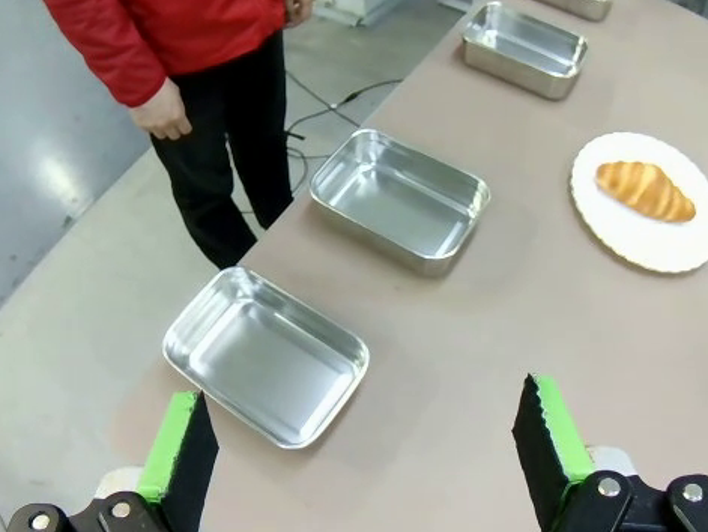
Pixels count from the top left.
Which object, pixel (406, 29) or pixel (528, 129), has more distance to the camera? pixel (406, 29)
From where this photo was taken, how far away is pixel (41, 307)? 1632 mm
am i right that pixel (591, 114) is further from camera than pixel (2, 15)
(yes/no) no
